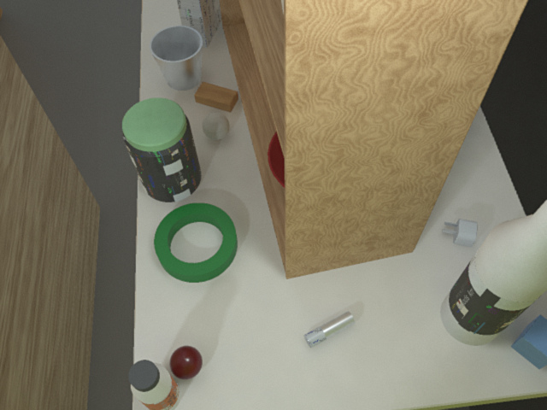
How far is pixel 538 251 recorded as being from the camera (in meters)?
0.487

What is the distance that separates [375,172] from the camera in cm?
54.2

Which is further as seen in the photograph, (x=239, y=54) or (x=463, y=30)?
(x=239, y=54)

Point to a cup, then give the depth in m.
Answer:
(179, 49), 0.907 m

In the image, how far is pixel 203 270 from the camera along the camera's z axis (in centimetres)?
70.5

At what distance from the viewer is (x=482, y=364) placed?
2.159 ft

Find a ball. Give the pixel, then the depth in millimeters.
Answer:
(185,362), 628 millimeters

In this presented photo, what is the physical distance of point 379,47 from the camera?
395 millimetres

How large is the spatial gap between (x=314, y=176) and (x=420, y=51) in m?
0.162

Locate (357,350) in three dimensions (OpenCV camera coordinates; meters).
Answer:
(0.105, 0.183, 0.670)

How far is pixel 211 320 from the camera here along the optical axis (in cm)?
69.4

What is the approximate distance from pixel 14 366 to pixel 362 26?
1.002 metres

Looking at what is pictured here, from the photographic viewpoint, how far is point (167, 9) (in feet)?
3.327

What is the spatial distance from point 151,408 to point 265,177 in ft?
1.178

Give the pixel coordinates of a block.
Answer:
[216, 96]

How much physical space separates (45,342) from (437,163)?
1.026 m

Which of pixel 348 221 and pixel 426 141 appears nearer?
pixel 426 141

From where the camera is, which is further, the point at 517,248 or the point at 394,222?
the point at 394,222

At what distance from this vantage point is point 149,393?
56.2 cm

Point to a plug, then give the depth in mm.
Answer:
(463, 232), 720 mm

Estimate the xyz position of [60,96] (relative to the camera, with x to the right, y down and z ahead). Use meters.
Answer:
(-0.814, -0.416, 2.042)
